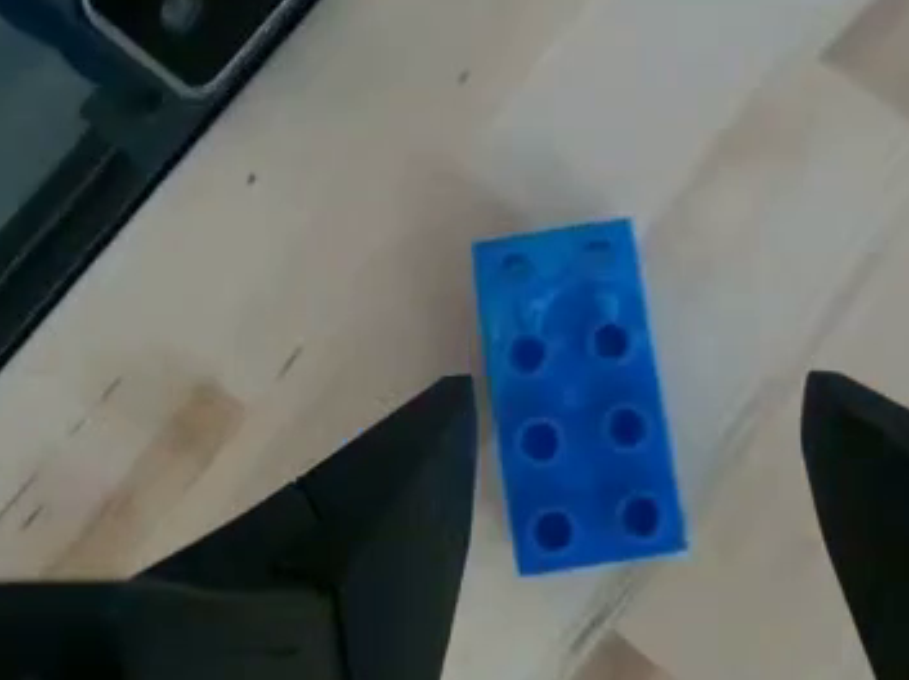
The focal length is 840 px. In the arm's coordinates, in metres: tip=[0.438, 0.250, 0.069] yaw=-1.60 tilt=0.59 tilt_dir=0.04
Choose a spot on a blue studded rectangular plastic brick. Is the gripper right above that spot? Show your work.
Blue studded rectangular plastic brick: at (585, 452)
Going straight down, the gripper lands at: (638, 423)
Offset right in the image ≈ -0.010 m
Offset up in the image ≈ -0.005 m
Image right, in the arm's axes = (cos(yaw), sin(yaw)) = (cos(-1.60), sin(-1.60)) = (-0.029, -1.000)
Image up, in the arm's axes = (-sin(yaw), cos(yaw)) = (1.000, -0.029)
Move = offset right × image right + offset up × image up = -0.010 × (-0.029, -1.000) + (-0.005) × (1.000, -0.029) = (-0.005, 0.010) m
New position = tip + move = (0.438, 0.250) + (-0.005, 0.010) = (0.433, 0.260) m
Distance to move = √((-0.005)² + 0.010²) = 0.011 m
Lined up (within 0.02 m)? 0.011 < 0.02, so yes
